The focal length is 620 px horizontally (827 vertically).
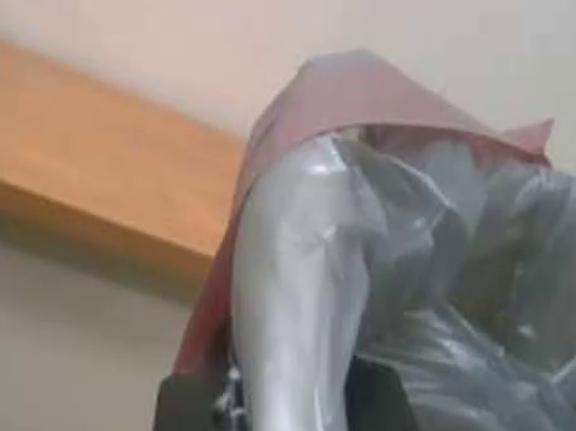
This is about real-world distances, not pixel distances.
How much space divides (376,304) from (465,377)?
0.035m

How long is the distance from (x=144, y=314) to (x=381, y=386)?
0.851 feet

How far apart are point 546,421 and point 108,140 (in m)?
0.341

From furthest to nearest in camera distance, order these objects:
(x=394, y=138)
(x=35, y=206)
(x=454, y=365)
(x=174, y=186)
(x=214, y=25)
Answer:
1. (x=214, y=25)
2. (x=174, y=186)
3. (x=35, y=206)
4. (x=454, y=365)
5. (x=394, y=138)

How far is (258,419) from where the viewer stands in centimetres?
10.5

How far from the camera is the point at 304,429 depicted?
0.332ft

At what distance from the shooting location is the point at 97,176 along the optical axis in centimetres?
37.0

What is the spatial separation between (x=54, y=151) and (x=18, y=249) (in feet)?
0.211

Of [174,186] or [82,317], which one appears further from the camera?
[174,186]

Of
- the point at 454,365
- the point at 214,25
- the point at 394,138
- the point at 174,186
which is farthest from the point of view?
the point at 214,25

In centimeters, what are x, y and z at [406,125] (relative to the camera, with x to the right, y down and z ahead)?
(2.6, -1.5, 14.5)

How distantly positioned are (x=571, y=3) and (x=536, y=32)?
0.044 metres

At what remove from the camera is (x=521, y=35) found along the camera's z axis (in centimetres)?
73.4

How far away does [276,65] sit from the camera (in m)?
0.667

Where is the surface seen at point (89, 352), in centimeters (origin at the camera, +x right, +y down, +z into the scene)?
(-12.1, 6.2, 35.8)

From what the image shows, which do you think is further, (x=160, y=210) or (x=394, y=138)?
(x=160, y=210)

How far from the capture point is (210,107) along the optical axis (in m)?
0.658

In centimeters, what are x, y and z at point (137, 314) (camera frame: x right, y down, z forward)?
(-9.1, 4.5, 35.9)

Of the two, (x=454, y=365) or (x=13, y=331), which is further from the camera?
(x=13, y=331)

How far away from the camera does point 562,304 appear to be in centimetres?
17.5

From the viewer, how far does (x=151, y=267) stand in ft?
1.150

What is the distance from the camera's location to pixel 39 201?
32.0 cm

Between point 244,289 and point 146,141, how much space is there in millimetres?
374
